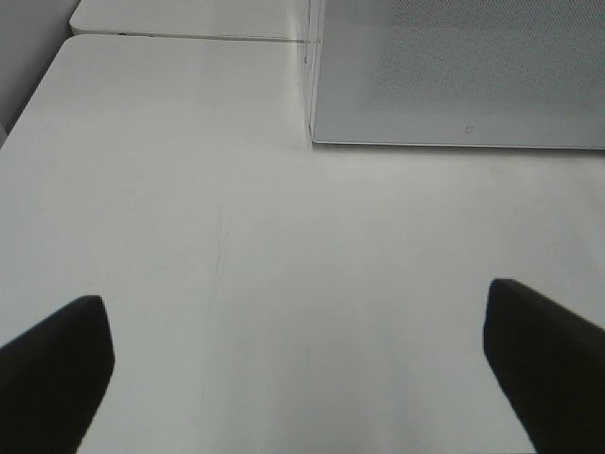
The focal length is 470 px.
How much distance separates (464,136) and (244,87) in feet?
0.937

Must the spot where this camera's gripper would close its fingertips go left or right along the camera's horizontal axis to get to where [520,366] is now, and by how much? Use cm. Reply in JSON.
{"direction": "right", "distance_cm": 5.0}

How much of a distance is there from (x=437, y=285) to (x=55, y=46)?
62.5 cm

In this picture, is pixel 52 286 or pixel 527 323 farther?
pixel 52 286

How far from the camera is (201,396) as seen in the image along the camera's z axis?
34.8 centimetres

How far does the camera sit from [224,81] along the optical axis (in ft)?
2.048

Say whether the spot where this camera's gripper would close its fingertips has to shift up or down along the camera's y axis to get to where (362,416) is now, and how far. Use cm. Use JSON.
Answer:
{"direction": "down", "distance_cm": 12.2}

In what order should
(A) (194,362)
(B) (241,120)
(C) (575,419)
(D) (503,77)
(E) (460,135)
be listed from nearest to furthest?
(C) (575,419), (A) (194,362), (D) (503,77), (E) (460,135), (B) (241,120)

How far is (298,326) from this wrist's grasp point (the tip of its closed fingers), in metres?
0.277

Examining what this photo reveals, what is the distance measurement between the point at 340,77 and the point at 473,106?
0.146 metres

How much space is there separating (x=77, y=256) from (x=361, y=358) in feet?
0.881

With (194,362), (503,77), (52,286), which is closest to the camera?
(194,362)

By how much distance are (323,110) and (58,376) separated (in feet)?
1.398

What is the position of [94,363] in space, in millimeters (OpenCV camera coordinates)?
(-49, 37, 111)

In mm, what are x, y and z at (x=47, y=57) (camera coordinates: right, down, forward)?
(-357, -210, 665)

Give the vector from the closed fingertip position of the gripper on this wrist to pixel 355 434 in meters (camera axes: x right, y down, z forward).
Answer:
(0.039, 0.130, 0.214)

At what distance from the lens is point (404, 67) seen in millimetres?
453

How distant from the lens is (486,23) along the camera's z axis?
42.1 centimetres

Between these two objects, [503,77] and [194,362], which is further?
[503,77]

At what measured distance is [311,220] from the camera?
0.467m

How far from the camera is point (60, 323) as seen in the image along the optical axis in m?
0.100

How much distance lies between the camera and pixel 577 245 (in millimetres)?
457

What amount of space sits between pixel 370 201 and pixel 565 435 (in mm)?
400

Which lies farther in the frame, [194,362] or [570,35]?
[570,35]

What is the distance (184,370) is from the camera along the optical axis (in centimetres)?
36.1

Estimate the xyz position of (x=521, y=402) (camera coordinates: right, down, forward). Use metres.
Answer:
(0.050, 0.044, 0.107)

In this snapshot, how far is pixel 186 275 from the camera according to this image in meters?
0.418
